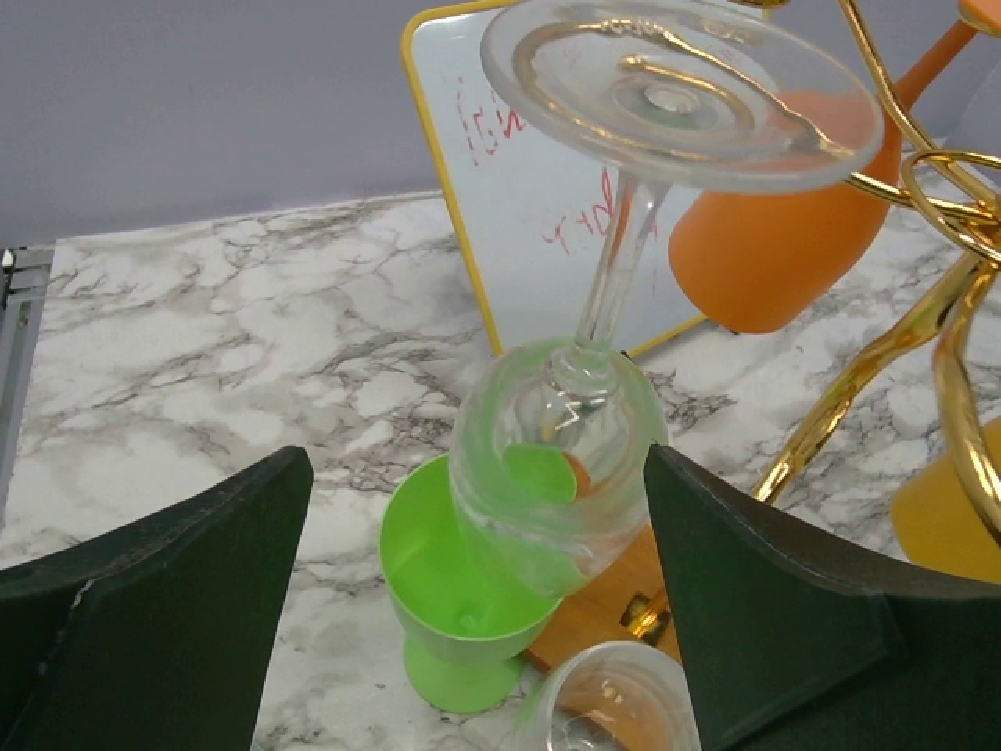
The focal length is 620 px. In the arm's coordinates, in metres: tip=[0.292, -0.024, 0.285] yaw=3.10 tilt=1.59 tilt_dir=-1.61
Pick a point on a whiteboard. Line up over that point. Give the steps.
Whiteboard: at (529, 199)
Going straight down, the gripper lands at: (462, 650)
Error right in the picture ≈ 0.032 m
Error up in the picture ≈ 0.307 m
Picture right, in the arm's axes = (cos(yaw), sin(yaw)) = (cos(3.10), sin(3.10)) = (-0.999, 0.042)
Picture up, in the arm's axes = (-sin(yaw), cos(yaw)) = (-0.042, -0.999)
Move = error right × picture right + error up × picture up = 0.032 × (-0.999, 0.042) + 0.307 × (-0.042, -0.999) = (-0.045, -0.305) m
New position = tip + move = (0.292, -0.024) + (-0.045, -0.305) = (0.247, -0.329) m
Distance to move = √((-0.045)² + (-0.305)²) = 0.308 m
Lined up before moving (within 0.02 m)? 0.308 ≥ 0.02, so no
